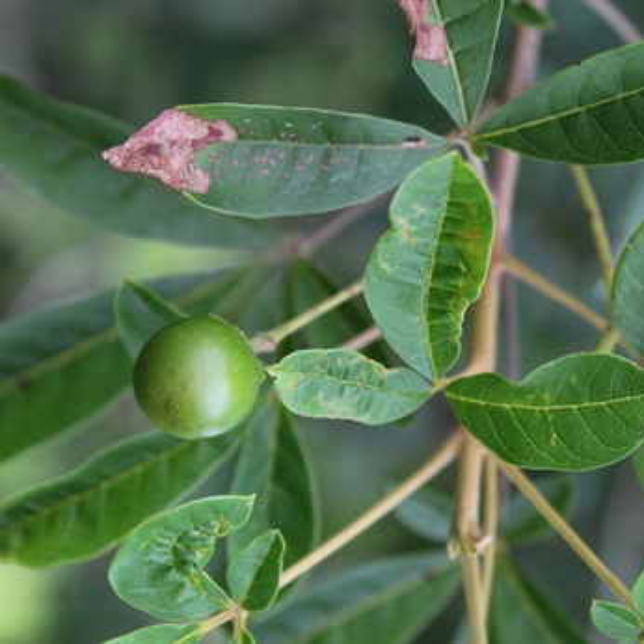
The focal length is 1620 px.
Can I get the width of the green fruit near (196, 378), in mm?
About 21 millimeters, judging by the image.
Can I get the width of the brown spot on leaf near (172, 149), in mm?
About 12 millimeters, judging by the image.
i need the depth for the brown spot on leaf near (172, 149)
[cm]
I'd say 24.2 centimeters.
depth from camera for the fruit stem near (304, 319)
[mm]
271 millimeters or so.
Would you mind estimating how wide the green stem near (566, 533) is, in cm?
Probably around 0.2 centimeters.
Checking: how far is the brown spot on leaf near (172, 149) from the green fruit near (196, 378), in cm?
I get 3.8 centimeters.
